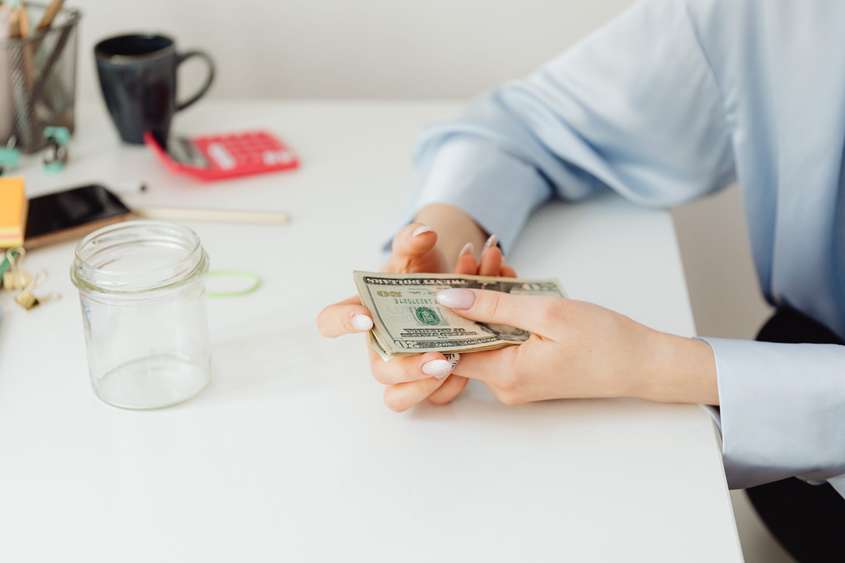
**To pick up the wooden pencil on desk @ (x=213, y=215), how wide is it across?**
A gripper closing on the wooden pencil on desk @ (x=213, y=215) needs an opening of about 0.8 cm.

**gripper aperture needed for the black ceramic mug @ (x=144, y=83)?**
Edge to edge, the black ceramic mug @ (x=144, y=83) spans 10.6 cm.

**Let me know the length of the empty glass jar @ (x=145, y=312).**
The span of the empty glass jar @ (x=145, y=312) along its longest direction is 12.4 cm.

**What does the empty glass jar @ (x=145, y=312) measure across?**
The physical width of the empty glass jar @ (x=145, y=312) comes out to 8.1 cm.

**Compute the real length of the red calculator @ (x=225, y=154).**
End to end, the red calculator @ (x=225, y=154) spans about 14.1 cm.

